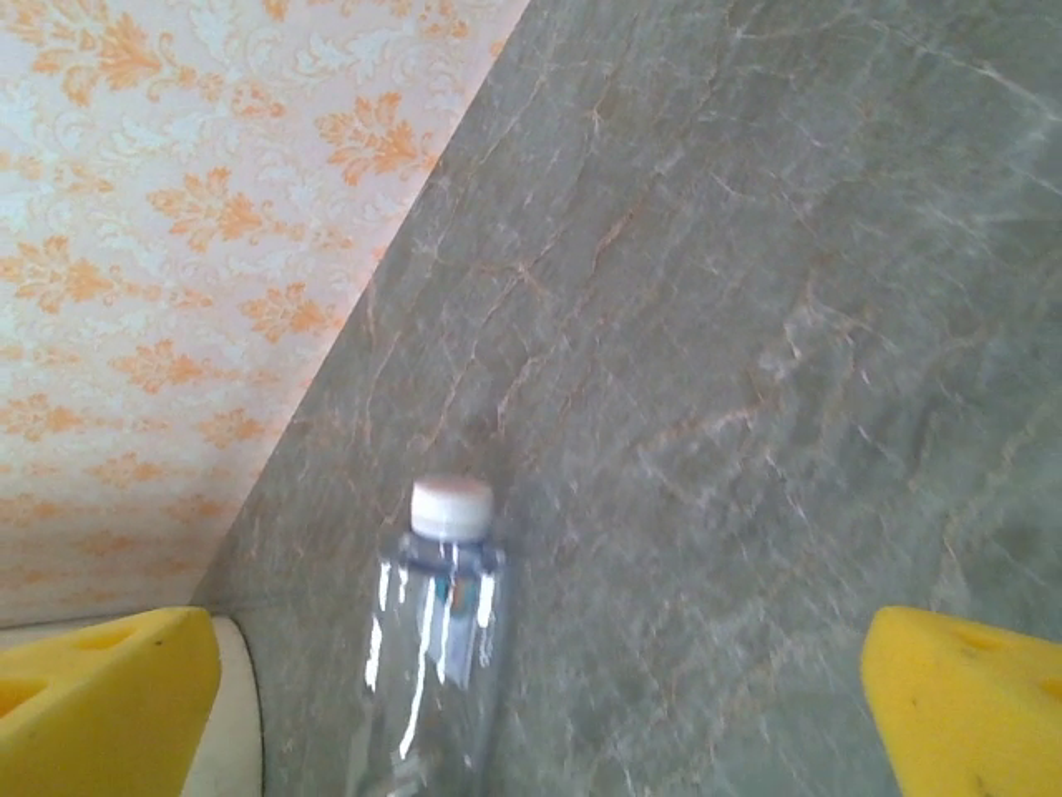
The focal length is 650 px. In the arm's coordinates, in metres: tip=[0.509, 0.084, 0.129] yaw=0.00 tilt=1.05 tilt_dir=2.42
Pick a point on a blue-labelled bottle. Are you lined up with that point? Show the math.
Blue-labelled bottle: at (410, 764)
Going straight down, the gripper lands at: (890, 578)
Offset right in the image ≈ -0.244 m
Offset up in the image ≈ -0.115 m
Image right, in the arm's axes = (cos(yaw), sin(yaw)) = (cos(0.00), sin(0.00)) = (1.000, 0.000)
Image up, in the arm's axes = (-sin(yaw), cos(yaw)) = (0.000, 1.000)
Move = offset right · image right + offset up · image up = -0.244 · (1.000, 0.000) + (-0.115) · (0.000, 1.000) = (-0.244, -0.115) m
Target = tip + move = (0.509, 0.084) + (-0.244, -0.115) = (0.265, -0.031) m
Distance to move = √((-0.244)² + (-0.115)²) = 0.270 m
Lined up (within 0.02 m)? 0.270 ≥ 0.02, so no
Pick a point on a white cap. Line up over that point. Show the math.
White cap: at (452, 507)
Going straight down, the gripper lands at: (890, 578)
Offset right in the image ≈ -0.143 m
Offset up in the image ≈ 0.016 m
Image right, in the arm's axes = (cos(yaw), sin(yaw)) = (cos(0.00), sin(0.00)) = (1.000, 0.000)
Image up, in the arm's axes = (-sin(yaw), cos(yaw)) = (0.000, 1.000)
Move = offset right · image right + offset up · image up = -0.143 · (1.000, 0.000) + 0.016 · (0.000, 1.000) = (-0.143, 0.016) m
Target = tip + move = (0.509, 0.084) + (-0.143, 0.016) = (0.366, 0.100) m
Distance to move = √((-0.143)² + 0.016²) = 0.144 m
Lined up already (within 0.02 m)? 0.144 ≥ 0.02, so no
